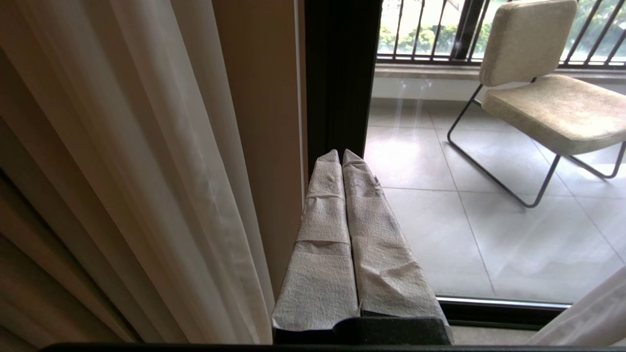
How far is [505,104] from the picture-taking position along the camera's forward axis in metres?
1.531

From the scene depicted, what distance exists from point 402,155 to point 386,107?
463mm

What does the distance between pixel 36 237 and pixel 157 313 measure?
29.1 centimetres

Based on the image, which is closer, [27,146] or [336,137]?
[27,146]

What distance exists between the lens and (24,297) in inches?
21.61

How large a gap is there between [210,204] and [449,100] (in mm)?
2052

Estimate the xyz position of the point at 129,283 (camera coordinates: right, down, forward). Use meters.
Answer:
(-0.347, 0.185, 0.596)

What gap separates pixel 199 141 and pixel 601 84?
2587mm

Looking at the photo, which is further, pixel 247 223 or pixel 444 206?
pixel 444 206

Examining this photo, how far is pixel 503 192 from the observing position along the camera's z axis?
1.603 metres

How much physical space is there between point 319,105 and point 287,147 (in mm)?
106

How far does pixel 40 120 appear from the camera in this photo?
379mm

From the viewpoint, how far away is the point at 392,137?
1.908 meters

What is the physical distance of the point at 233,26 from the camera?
1.331 feet

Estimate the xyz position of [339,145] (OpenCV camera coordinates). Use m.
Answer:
(0.054, -0.085, 0.693)

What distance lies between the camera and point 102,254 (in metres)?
0.541

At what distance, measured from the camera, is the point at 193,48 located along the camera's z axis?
355 millimetres

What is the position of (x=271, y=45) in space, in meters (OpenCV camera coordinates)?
(-0.058, -0.186, 0.422)

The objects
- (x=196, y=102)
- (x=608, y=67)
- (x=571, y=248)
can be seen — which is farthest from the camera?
(x=608, y=67)

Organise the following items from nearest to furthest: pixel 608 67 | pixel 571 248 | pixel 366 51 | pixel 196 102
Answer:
pixel 196 102
pixel 366 51
pixel 571 248
pixel 608 67

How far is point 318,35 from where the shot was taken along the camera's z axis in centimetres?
49.4

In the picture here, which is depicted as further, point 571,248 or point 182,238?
point 571,248

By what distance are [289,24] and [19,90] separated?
12.46 inches
